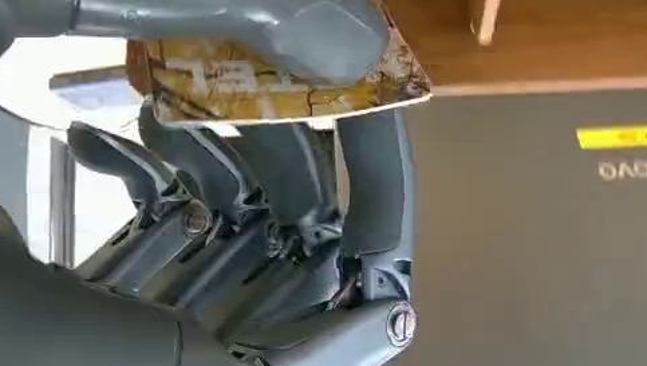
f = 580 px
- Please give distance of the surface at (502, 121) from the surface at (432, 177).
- Approx. 5.8cm.
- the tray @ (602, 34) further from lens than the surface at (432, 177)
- No.
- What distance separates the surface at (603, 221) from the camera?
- Approx. 29.2cm.
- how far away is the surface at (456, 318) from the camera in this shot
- Approx. 27.3cm.
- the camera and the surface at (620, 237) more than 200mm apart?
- Yes.
